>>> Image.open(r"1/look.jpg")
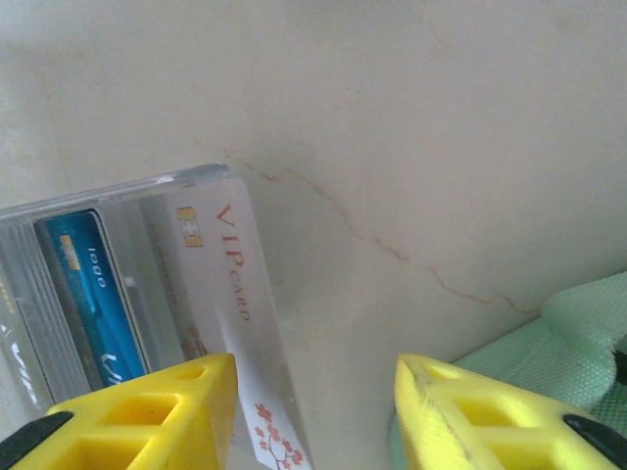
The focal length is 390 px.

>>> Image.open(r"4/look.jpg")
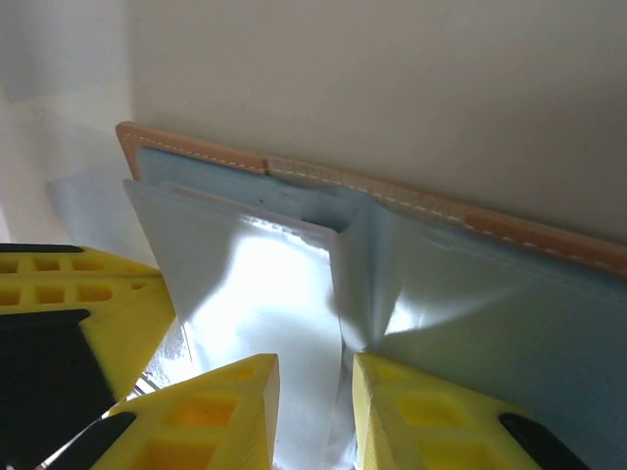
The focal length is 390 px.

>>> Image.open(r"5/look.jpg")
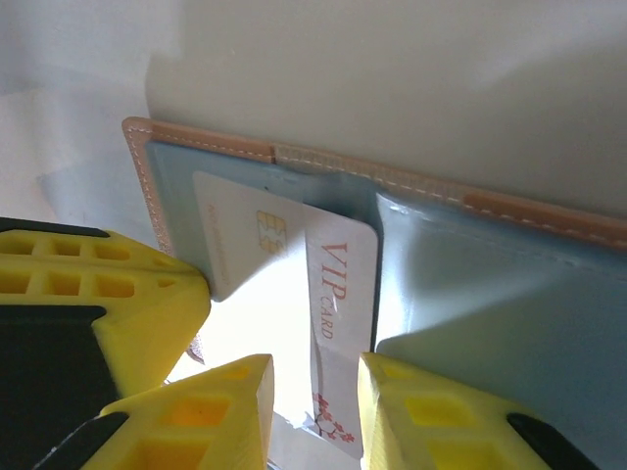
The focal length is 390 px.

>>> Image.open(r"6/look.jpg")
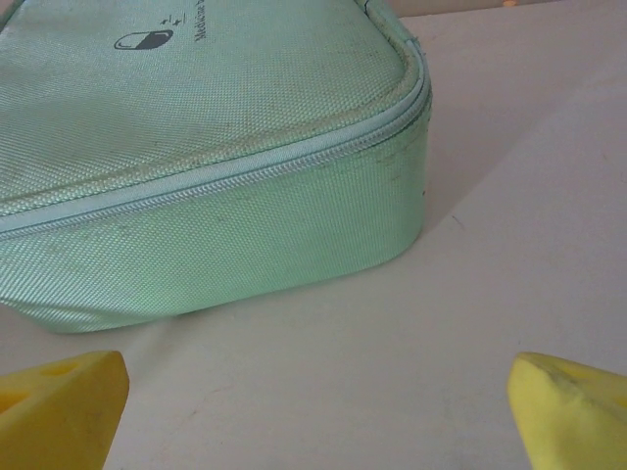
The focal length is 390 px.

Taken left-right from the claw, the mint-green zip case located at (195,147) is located 4 cm to the left.
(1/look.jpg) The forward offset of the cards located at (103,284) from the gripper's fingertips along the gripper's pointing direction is 2 cm.
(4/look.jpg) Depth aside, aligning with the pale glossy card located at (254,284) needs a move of 2 cm to the left and 2 cm up.
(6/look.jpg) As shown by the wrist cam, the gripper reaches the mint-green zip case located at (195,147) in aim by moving up.
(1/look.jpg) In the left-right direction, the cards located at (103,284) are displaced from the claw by 6 cm to the left.
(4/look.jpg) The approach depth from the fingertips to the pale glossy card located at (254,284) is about 1 cm.
